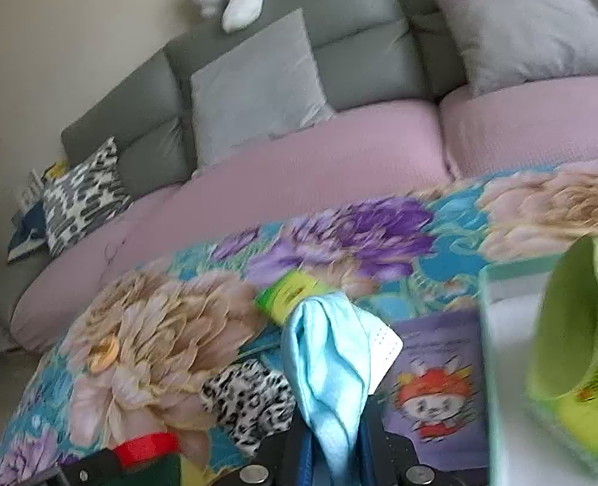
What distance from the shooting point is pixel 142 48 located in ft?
4.26

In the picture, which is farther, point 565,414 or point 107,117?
point 107,117

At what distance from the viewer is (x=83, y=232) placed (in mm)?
1117

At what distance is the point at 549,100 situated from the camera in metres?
0.47

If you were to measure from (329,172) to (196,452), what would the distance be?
0.42 meters

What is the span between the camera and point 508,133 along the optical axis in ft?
1.44

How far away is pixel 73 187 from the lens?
1.17 m

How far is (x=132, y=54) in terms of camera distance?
1.32 m

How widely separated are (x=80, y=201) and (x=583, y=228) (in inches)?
53.94

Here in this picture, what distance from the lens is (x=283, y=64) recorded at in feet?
2.83

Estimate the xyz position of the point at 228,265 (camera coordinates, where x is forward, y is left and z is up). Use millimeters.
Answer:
(426, 83, -25)

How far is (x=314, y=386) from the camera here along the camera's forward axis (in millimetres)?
98

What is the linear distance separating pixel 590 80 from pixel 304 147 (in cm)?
58.8

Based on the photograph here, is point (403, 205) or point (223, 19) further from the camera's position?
point (223, 19)

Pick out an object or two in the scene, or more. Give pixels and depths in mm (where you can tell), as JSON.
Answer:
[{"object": "leopard-print fabric scrunchie", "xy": [248, 404], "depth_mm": 185}, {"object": "pale blue disposable face mask", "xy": [328, 359], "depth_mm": 104}, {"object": "lime-green folded cloth", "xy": [597, 330]}]

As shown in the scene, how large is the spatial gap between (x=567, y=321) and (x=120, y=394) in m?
0.37

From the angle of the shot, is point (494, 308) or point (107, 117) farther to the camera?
point (107, 117)

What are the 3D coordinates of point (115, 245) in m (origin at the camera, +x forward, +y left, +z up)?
(0.838, 0.462, 0.011)
